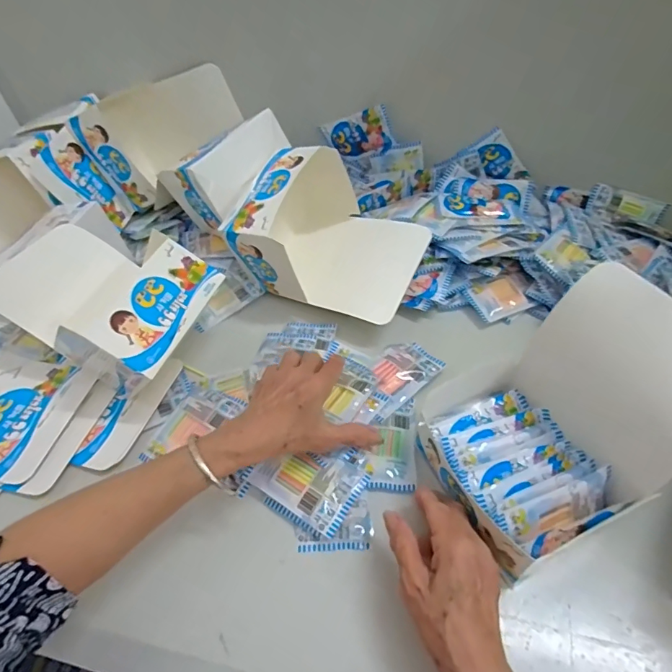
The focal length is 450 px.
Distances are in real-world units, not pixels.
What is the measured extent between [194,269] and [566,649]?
1.519 ft

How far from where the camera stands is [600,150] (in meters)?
0.695

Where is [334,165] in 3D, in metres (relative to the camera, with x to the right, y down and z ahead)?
(-0.002, -0.204, 0.538)

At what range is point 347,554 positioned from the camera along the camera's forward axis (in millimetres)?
387

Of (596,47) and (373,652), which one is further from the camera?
(596,47)

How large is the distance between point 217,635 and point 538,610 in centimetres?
25.3

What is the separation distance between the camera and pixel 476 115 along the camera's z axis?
730mm

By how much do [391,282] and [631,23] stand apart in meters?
0.525

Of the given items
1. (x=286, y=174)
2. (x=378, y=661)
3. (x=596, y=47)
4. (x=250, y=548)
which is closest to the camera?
(x=378, y=661)

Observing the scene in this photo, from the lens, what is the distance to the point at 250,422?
0.368 m

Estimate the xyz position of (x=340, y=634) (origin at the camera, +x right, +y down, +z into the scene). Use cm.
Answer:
(0.4, 23.2, 35.0)

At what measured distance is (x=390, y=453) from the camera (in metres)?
0.438

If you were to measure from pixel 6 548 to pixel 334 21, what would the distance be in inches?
27.96

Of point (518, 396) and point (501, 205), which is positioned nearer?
point (518, 396)

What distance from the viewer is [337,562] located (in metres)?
0.384

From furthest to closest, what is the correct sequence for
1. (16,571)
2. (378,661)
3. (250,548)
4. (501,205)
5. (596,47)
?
(596,47) > (501,205) > (250,548) > (378,661) > (16,571)

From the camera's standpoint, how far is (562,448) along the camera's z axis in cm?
39.0

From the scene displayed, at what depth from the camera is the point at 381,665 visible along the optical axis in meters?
0.334

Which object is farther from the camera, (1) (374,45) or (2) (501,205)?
(1) (374,45)

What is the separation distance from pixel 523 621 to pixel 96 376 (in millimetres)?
482

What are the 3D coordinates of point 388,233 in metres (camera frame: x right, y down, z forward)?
(0.065, -0.127, 0.558)

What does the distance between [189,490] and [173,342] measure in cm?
15.4

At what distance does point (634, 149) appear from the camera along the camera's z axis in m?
0.670
